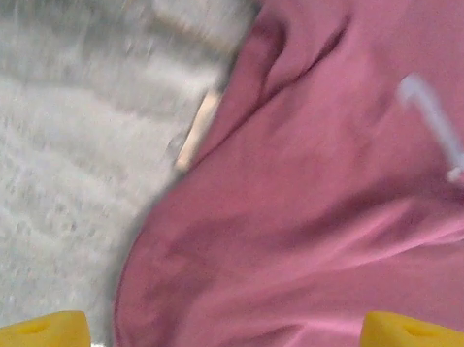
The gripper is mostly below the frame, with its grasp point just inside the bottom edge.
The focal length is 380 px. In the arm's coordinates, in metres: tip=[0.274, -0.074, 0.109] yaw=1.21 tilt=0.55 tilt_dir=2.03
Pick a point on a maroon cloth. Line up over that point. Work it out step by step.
Maroon cloth: at (316, 213)
Where the gripper would land: (150, 257)
Error right in the image ≈ 0.094 m
Error up in the image ≈ 0.015 m
Image right, in the arm's axes = (cos(yaw), sin(yaw)) = (cos(1.21), sin(1.21)) = (0.353, 0.936)
Image up, in the arm's axes = (-sin(yaw), cos(yaw)) = (-0.936, 0.353)
Move = error right × image right + error up × image up = 0.094 × (0.353, 0.936) + 0.015 × (-0.936, 0.353) = (0.019, 0.093) m
Target = tip + move = (0.274, -0.074) + (0.019, 0.093) = (0.293, 0.019) m
Length of the move = √(0.019² + 0.093²) = 0.095 m
Lined up to begin with (within 0.02 m)? 0.095 ≥ 0.02, so no
